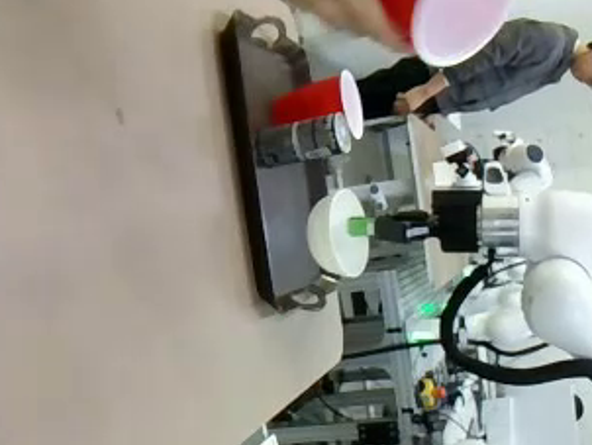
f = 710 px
Input: Which of these two is further from the camera: point (453, 406), point (569, 304)? Answer in a sentence.
Output: That's point (453, 406).
Input: How far back from the lens is point (526, 418)? Use centimeters. Roughly is fine. Answer in a sentence.
Output: The camera is 228cm from point (526, 418).
Input: What is the depth value of point (583, 291)? Use centimeters. Roughly is fine. Tell me briefly.
Output: About 79cm from the camera.
Input: Distance of point (24, 138) from the lens? Use centimeters. Roughly is fine. Tell me briefly.
Output: 52cm.
Input: What's the camera depth reading for point (51, 195)? Use centimeters. Roughly is fine. Tell me briefly.
Output: Roughly 55cm from the viewpoint.
